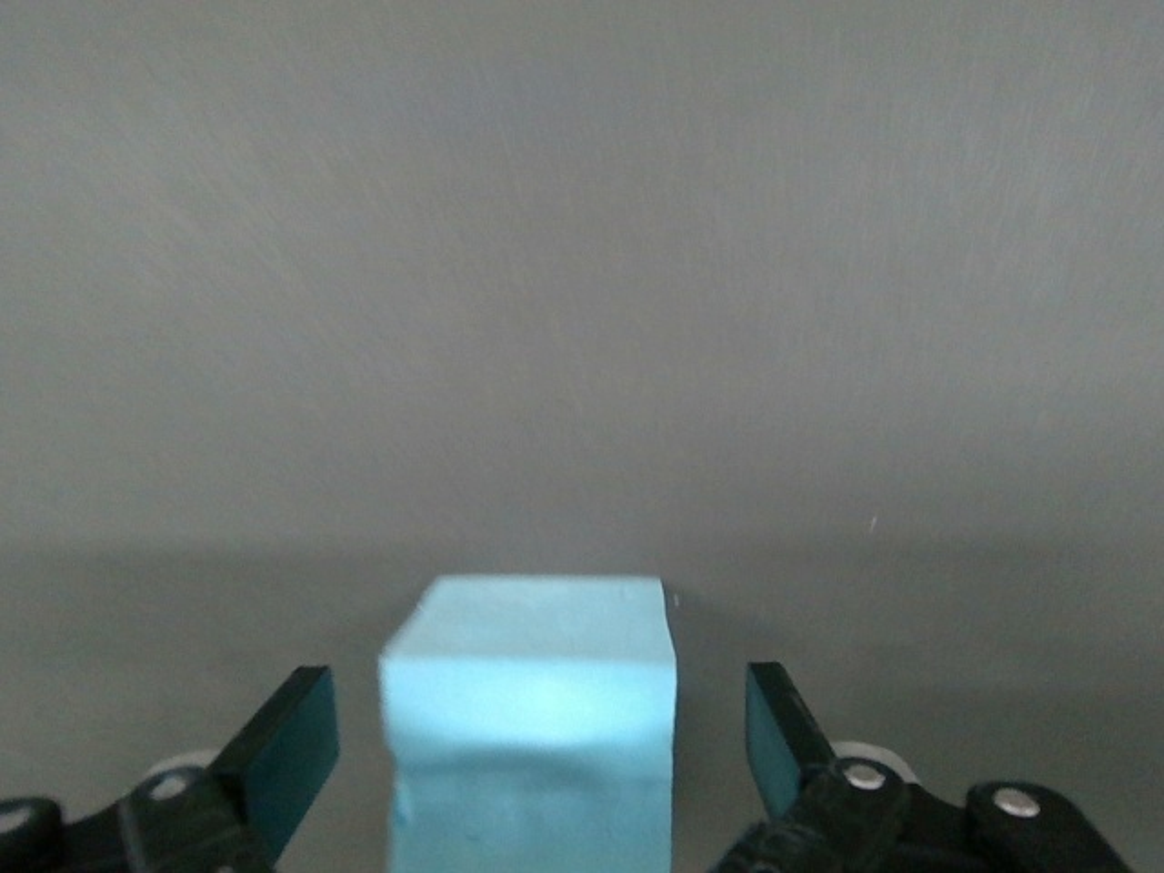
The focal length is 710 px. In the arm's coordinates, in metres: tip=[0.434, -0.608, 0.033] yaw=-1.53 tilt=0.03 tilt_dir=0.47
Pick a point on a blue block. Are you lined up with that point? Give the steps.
Blue block: at (528, 690)
Spot straight below the gripper: (543, 710)
Offset right in the picture ≈ 0.000 m
Offset up in the picture ≈ 0.017 m
Picture right, in the arm's axes = (cos(yaw), sin(yaw)) = (cos(-1.53), sin(-1.53)) = (0.041, -0.999)
Picture up, in the arm's axes = (-sin(yaw), cos(yaw)) = (0.999, 0.041)
Move = offset right · picture right + offset up · picture up = 0.000 · (0.041, -0.999) + 0.017 · (0.999, 0.041) = (0.017, 0.001) m
Goal = tip + move = (0.434, -0.608) + (0.017, 0.001) = (0.451, -0.607) m
Distance to move = √(0.017² + 0.001²) = 0.017 m
Lined up (within 0.02 m)? 0.017 < 0.02, so yes
